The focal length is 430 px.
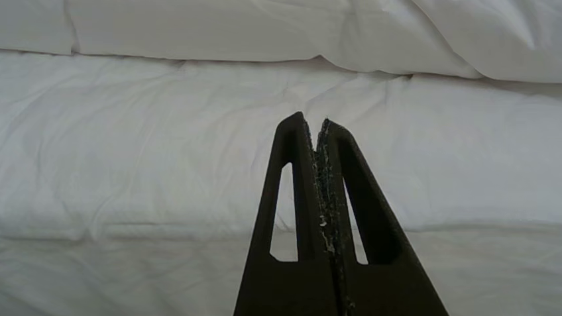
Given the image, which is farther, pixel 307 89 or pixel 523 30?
pixel 307 89

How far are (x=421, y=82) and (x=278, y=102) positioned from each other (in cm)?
15.5

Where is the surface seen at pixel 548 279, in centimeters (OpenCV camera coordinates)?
(24.2, 11.1, 38.5)

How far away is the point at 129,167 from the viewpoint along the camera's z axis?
15.25 inches

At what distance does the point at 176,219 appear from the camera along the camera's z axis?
36.7 centimetres

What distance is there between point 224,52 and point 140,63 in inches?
4.42

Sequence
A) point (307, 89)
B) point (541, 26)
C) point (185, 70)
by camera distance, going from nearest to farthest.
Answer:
point (541, 26) < point (307, 89) < point (185, 70)

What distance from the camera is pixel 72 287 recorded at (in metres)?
0.418

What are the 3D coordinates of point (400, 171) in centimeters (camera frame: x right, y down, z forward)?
(10.5, 1.2, 37.7)

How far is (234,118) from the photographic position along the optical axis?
419 mm

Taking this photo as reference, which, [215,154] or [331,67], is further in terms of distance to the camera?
[331,67]

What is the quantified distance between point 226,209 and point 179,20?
0.218 m

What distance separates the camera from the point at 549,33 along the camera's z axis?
14.59 inches

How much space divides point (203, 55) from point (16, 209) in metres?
0.246

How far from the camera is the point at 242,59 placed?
1.603 feet

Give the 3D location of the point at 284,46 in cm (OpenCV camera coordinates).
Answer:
(0.3, -11.8, 45.1)

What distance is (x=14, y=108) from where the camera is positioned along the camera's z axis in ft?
1.460

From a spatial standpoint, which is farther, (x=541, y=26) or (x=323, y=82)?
(x=323, y=82)

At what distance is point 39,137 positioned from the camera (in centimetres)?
41.3

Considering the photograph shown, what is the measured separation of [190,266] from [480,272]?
26.2cm

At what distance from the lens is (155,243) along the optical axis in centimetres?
37.8

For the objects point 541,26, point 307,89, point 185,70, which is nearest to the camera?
point 541,26

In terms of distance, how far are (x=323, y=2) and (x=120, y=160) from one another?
0.239m
